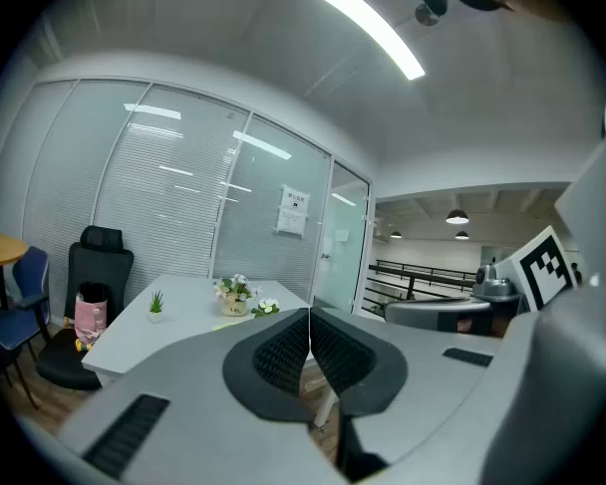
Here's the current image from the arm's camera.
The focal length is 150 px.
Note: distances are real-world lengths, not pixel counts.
distance from the spot at pixel column 370, row 240 to the spot at pixel column 361, row 267 is roughly 47 centimetres
The depth of the spot at pixel column 361, row 267 is 226 centimetres.
The spot at pixel column 294, row 115 and the spot at pixel column 188, row 265 are 198 centimetres apart.
Looking through the camera, the spot at pixel column 279, row 266 is about 151 centimetres away.
Comparing the spot at pixel column 305, row 214 and the spot at pixel column 370, row 240, the more distant object is the spot at pixel column 370, row 240.
